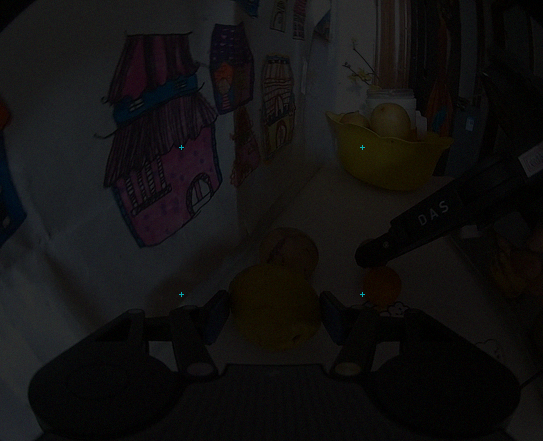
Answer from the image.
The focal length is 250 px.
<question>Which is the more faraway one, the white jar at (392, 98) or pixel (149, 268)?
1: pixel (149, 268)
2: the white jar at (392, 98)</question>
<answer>2</answer>
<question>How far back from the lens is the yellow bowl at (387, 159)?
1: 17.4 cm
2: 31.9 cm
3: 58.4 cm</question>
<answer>2</answer>
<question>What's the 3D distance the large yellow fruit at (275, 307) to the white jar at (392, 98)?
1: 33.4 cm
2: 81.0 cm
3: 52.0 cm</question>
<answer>1</answer>
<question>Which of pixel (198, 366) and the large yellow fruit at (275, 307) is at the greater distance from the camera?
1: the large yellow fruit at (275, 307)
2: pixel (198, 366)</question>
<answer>1</answer>
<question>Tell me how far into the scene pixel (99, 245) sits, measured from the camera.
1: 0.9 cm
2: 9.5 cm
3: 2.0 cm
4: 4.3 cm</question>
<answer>2</answer>
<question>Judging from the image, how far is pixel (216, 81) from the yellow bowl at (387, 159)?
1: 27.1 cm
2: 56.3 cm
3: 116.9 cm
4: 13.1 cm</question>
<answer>1</answer>
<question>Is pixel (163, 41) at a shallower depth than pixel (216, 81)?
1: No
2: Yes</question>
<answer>2</answer>
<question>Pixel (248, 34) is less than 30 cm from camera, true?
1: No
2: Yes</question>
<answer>2</answer>
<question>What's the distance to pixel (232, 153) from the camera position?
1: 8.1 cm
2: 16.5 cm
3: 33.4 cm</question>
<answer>2</answer>
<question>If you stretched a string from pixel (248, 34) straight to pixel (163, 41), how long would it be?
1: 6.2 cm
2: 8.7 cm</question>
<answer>2</answer>
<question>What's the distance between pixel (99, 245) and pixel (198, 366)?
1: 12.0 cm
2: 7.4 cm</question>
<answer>2</answer>
